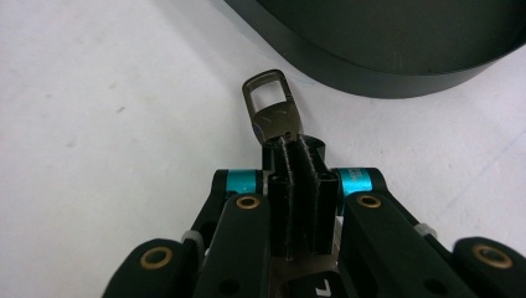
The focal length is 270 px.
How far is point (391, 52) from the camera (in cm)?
13.5
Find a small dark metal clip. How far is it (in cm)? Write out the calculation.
Pixel: (271, 108)
Edge pixels: (248, 113), (292, 100)
Size in pixels = sqrt((292 - 248)^2 + (113 - 100)^2) = 46 px
True size ≈ 1.8 cm
Distance from the camera = focal length * true size / size in pixels = 270 * 1.8 / 46 = 10.6 cm
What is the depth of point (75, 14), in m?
0.155
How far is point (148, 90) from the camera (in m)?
0.145
